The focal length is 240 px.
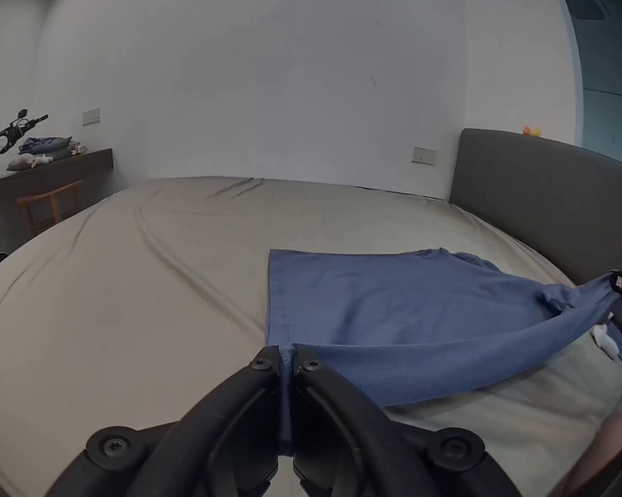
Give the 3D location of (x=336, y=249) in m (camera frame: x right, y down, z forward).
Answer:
(0.064, 0.002, 0.607)

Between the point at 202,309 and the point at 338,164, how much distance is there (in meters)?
1.178

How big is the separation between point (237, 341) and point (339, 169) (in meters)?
1.211

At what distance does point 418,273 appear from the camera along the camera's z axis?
19.46 inches

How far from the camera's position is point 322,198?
1.044m

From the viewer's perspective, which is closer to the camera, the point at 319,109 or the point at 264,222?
the point at 264,222

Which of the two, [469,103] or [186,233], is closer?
[186,233]

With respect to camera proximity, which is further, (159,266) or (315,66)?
(315,66)

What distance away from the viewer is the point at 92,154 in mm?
921

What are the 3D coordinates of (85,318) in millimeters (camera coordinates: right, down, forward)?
(-377, 123, 270)

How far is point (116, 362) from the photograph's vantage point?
228mm

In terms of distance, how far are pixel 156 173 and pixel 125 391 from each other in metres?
1.399

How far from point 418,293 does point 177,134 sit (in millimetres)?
1408

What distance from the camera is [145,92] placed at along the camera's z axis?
0.971 meters

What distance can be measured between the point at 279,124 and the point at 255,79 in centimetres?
29.4

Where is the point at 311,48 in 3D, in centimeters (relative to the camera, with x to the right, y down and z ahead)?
(3.7, -108.2, 100.5)

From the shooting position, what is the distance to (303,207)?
0.892 m

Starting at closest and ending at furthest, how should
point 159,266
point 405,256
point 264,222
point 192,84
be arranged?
1. point 159,266
2. point 405,256
3. point 264,222
4. point 192,84

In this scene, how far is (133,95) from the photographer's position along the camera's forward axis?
963mm

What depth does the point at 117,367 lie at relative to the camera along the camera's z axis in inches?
8.74

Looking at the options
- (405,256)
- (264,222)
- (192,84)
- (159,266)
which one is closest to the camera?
(159,266)

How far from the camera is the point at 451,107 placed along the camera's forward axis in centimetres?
119.7

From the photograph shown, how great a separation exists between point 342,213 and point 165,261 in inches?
24.60
